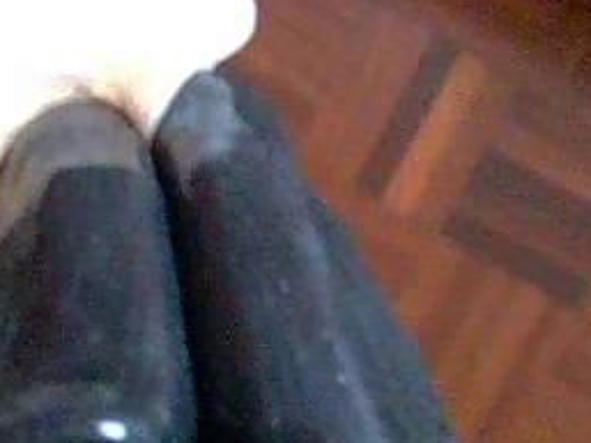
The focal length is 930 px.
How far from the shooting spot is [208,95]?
0.276 feet

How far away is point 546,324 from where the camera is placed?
0.752 m

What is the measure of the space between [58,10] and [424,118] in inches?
24.71

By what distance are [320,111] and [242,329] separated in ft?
2.086

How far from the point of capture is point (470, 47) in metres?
0.713

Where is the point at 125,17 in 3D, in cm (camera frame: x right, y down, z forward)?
(-1.8, -2.1, 9.5)

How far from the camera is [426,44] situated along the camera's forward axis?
2.310 ft

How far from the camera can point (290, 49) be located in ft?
2.225

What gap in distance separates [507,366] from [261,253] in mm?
710

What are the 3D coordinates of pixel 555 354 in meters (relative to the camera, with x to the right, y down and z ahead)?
(0.193, 0.101, 0.756)

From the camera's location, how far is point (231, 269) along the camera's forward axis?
0.062m

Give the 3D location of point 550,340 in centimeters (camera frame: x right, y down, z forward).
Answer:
(18.9, 9.1, 75.4)

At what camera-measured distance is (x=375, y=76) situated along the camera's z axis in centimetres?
69.7

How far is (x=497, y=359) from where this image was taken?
745 millimetres

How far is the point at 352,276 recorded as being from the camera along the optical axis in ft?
0.215

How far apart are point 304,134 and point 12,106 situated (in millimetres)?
598

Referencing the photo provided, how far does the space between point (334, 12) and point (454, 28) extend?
9.1cm
